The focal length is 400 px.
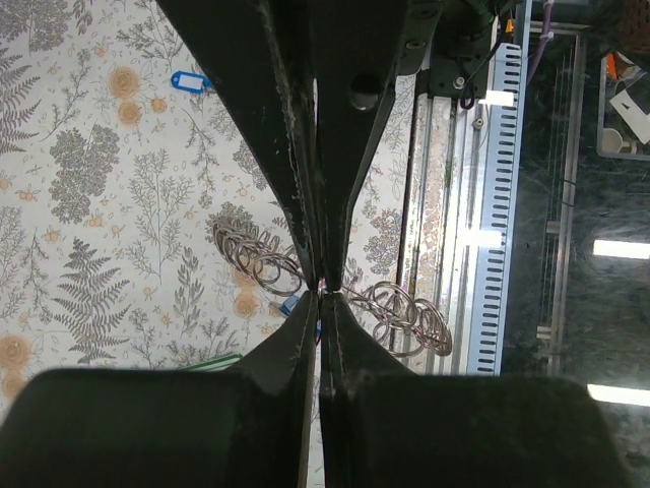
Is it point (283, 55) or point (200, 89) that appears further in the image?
point (200, 89)

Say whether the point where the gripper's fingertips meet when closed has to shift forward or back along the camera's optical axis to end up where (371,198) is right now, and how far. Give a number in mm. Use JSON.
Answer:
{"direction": "forward", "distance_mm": 333}

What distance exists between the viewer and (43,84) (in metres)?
0.500

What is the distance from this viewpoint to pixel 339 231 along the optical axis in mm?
122

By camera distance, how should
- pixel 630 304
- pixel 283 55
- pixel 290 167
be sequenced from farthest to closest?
pixel 630 304 > pixel 290 167 > pixel 283 55

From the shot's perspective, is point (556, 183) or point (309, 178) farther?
point (556, 183)

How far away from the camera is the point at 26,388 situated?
0.107 ft

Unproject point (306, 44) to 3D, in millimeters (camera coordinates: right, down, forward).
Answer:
(-5, -44, 84)

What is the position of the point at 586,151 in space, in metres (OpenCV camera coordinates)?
(0.317, -0.119, 0.478)

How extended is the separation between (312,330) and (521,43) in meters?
0.532

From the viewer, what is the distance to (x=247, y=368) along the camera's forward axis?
7.6 centimetres

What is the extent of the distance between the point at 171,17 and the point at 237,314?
1.416 ft

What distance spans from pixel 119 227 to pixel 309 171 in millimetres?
460

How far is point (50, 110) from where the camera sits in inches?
19.62

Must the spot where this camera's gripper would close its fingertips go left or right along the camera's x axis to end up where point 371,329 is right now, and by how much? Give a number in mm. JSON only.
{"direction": "right", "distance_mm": 57}

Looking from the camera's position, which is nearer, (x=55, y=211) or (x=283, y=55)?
(x=283, y=55)

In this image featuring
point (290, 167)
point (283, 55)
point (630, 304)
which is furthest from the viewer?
point (630, 304)

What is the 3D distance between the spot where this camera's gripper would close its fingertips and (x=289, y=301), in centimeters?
33.4

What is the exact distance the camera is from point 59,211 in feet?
1.618

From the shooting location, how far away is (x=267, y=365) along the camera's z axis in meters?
0.078

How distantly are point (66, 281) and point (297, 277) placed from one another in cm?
29.0

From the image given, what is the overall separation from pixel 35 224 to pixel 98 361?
0.627 ft

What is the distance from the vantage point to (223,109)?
491 mm

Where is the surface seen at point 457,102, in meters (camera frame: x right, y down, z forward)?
(0.160, -0.181, 0.484)

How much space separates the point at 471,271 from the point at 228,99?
1.425ft

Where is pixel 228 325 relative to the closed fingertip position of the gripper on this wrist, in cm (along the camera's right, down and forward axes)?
(-11.7, 7.5, 33.3)

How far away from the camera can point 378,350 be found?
8.9 cm
